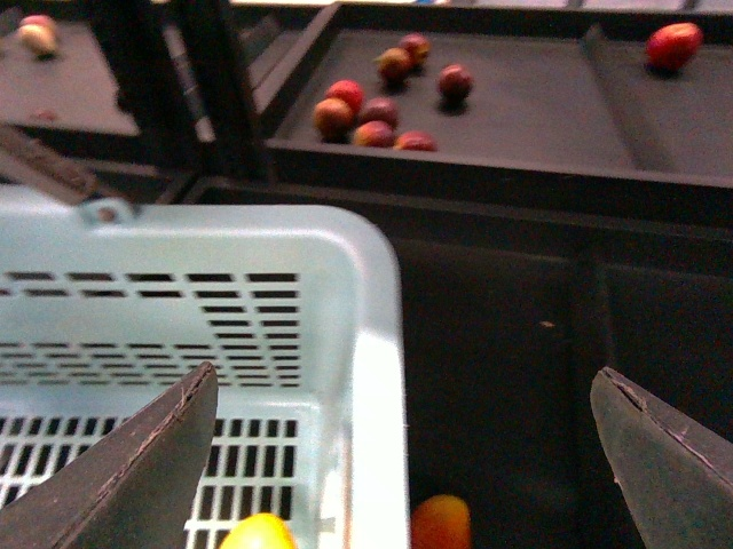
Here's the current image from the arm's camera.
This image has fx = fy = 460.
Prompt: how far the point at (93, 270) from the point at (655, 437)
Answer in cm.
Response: About 23.9 centimeters apart.

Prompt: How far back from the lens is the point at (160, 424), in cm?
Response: The point at (160, 424) sits about 7.8 centimeters away.

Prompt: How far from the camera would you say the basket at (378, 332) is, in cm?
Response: Looks like 18.1 centimeters.

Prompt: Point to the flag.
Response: I don't see the flag anywhere in the frame.

